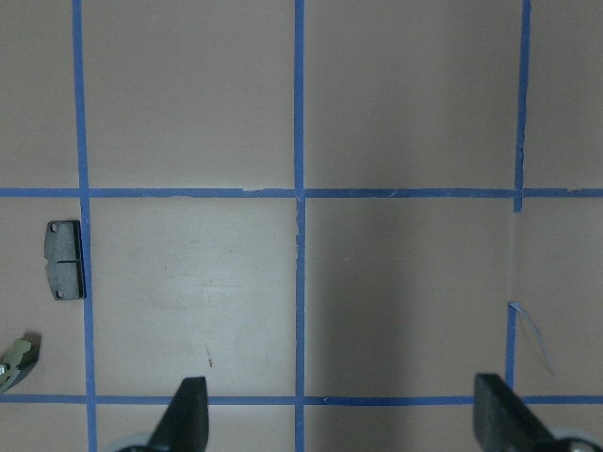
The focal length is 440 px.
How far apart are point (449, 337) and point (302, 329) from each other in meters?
0.168

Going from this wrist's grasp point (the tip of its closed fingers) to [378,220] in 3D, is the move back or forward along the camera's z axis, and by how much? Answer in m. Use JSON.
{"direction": "forward", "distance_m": 0.328}

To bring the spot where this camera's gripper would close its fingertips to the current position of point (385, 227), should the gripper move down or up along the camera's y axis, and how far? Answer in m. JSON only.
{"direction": "up", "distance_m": 0.058}

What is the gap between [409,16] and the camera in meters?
0.470

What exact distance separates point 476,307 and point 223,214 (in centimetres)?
30.4

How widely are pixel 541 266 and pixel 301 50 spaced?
35.9 centimetres

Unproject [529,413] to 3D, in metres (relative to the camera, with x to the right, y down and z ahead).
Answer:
(0.061, 0.050, 0.118)

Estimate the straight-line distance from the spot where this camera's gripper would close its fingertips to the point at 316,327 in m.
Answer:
0.343

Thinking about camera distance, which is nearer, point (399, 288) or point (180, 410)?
point (180, 410)

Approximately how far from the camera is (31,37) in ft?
1.550

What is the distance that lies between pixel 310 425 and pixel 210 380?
0.416 feet

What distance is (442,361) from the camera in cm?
50.1

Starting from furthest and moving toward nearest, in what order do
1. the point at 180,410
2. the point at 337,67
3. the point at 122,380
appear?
the point at 122,380 > the point at 337,67 > the point at 180,410

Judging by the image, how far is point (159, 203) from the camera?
19.19 inches

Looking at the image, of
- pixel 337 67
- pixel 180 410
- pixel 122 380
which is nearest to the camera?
pixel 180 410

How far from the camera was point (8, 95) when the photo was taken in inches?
18.81

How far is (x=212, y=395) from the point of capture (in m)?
0.506

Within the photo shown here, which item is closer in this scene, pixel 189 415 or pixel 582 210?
pixel 189 415

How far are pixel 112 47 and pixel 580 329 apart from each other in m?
0.610

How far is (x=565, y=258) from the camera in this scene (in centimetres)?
49.1

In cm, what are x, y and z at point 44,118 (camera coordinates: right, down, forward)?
(-28.5, -12.1, 48.0)

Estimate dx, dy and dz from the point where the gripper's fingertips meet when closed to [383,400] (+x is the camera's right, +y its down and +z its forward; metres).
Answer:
(0.080, 0.143, 0.345)

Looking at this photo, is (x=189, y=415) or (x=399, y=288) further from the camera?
(x=399, y=288)

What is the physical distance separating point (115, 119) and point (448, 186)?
37.4 cm

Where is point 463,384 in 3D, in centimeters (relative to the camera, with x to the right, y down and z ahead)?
(18.3, 18.1, 50.3)

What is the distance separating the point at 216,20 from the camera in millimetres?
470

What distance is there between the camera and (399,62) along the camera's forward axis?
474 mm
